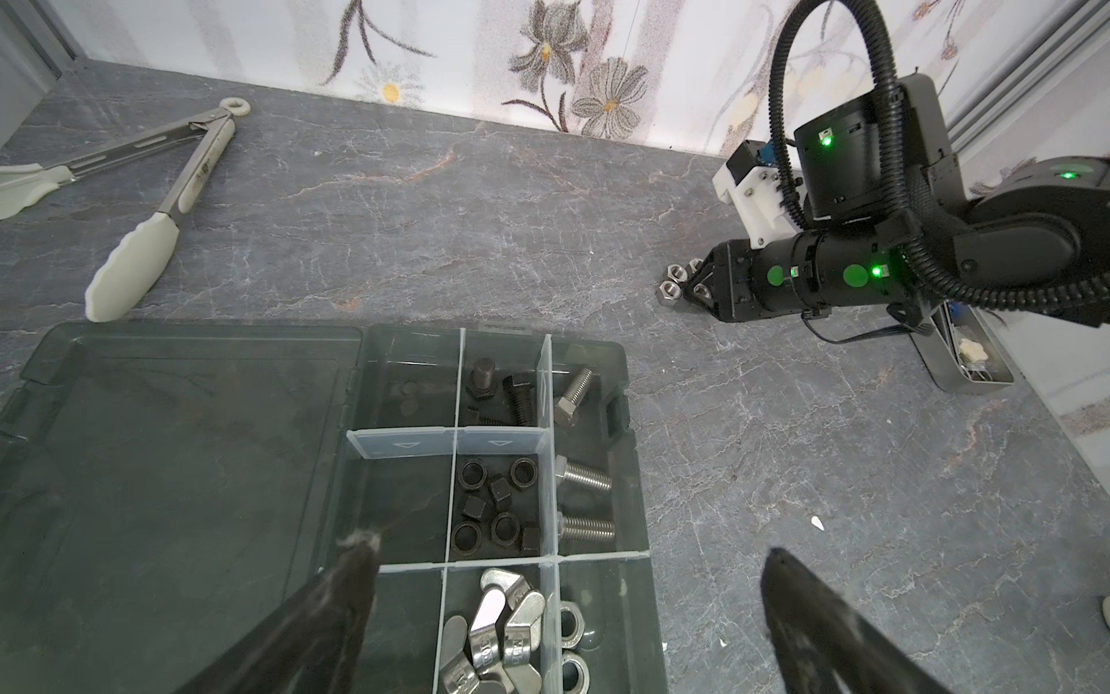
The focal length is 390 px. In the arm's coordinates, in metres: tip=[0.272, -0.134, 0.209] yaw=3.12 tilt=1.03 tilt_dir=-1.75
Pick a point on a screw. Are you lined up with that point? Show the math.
Screw: pixel (576, 528)
Spot straight below the gripper: (490, 582)
Gap right in the picture ≈ 0.056 m
Gap up in the picture ≈ 0.031 m
Picture right, in the arm's axes = (cos(yaw), sin(yaw)) = (cos(3.12), sin(3.12)) = (-1.000, 0.022)
Picture up, in the arm's axes = (-sin(yaw), cos(yaw)) = (-0.022, -1.000)
Move = gap right × picture right + gap up × picture up = 0.056 × (-1.000, 0.022) + 0.031 × (-0.022, -1.000) = (-0.057, -0.030) m
Target = tip + move = (0.272, -0.134) + (-0.057, -0.030) = (0.215, -0.164) m
Length of the move = √((-0.057)² + (-0.030)²) = 0.064 m
Lined up (within 0.02 m)? 0.064 ≥ 0.02, so no
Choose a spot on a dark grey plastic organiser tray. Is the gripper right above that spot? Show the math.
Dark grey plastic organiser tray: pixel (187, 480)
Spot straight below the gripper: (490, 582)
Gap right in the picture ≈ -0.198 m
Gap up in the picture ≈ 0.055 m
Picture right, in the arm's axes = (cos(yaw), sin(yaw)) = (cos(3.12), sin(3.12)) = (-1.000, 0.022)
Picture up, in the arm's axes = (-sin(yaw), cos(yaw)) = (-0.022, -1.000)
Move = gap right × picture right + gap up × picture up = -0.198 × (-1.000, 0.022) + 0.055 × (-0.022, -1.000) = (0.197, -0.059) m
Target = tip + move = (0.272, -0.134) + (0.197, -0.059) = (0.469, -0.193) m
Length of the move = √(0.197² + (-0.059)²) = 0.206 m
Lined up (within 0.02 m)? 0.206 ≥ 0.02, so no
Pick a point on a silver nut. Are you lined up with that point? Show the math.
Silver nut: pixel (668, 292)
Spot straight below the gripper: (490, 582)
Gap right in the picture ≈ 0.170 m
Gap up in the picture ≈ 0.259 m
Picture right, in the arm's axes = (cos(yaw), sin(yaw)) = (cos(3.12), sin(3.12)) = (-1.000, 0.022)
Picture up, in the arm's axes = (-sin(yaw), cos(yaw)) = (-0.022, -1.000)
Move = gap right × picture right + gap up × picture up = 0.170 × (-1.000, 0.022) + 0.259 × (-0.022, -1.000) = (-0.176, -0.255) m
Target = tip + move = (0.272, -0.134) + (-0.176, -0.255) = (0.096, -0.389) m
Length of the move = √((-0.176)² + (-0.255)²) = 0.310 m
Lined up (within 0.02 m)? 0.310 ≥ 0.02, so no
